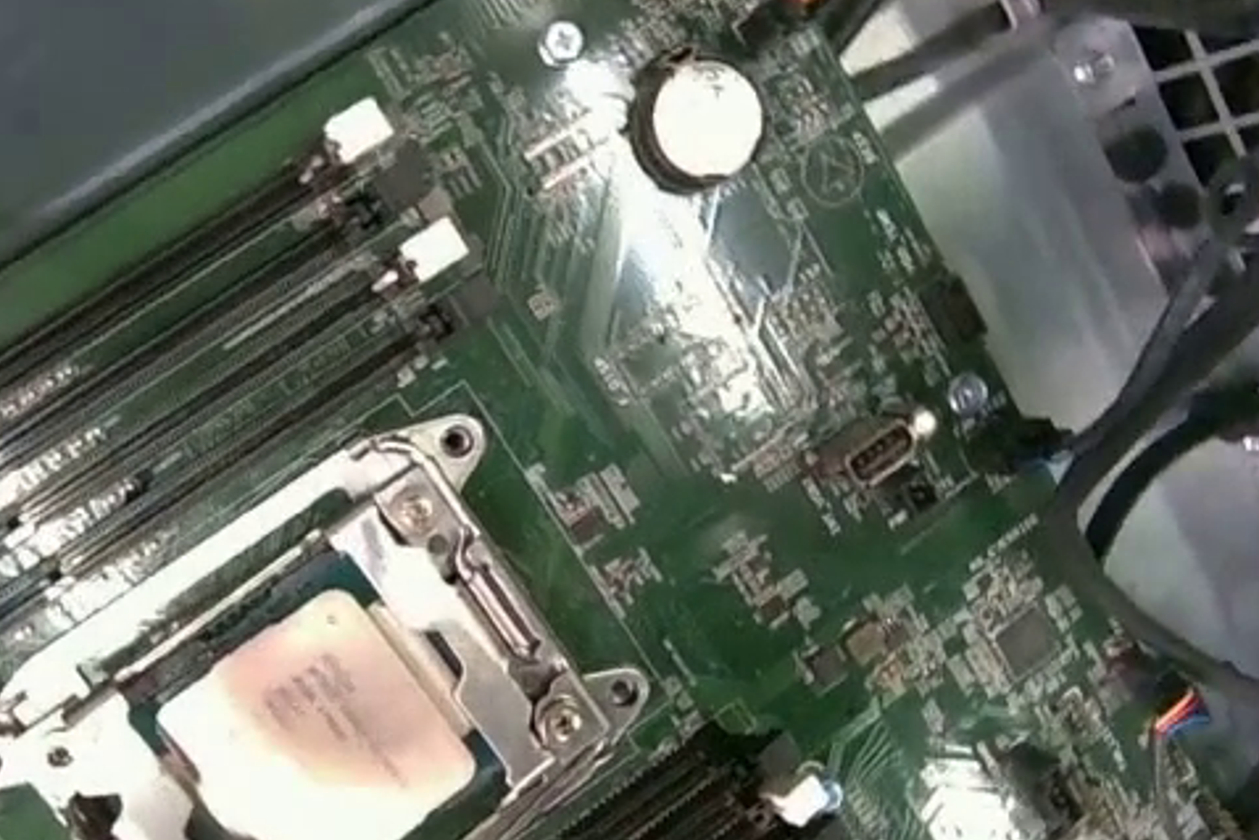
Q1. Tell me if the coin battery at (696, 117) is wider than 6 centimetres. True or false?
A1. false

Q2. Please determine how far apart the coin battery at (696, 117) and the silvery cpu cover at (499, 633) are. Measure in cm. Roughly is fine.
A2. Somewhere around 9 centimetres.

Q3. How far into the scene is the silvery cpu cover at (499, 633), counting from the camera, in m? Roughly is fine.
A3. Estimated at 0.18 metres.

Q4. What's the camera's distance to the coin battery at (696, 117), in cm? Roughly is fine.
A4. I'd estimate 18 centimetres.

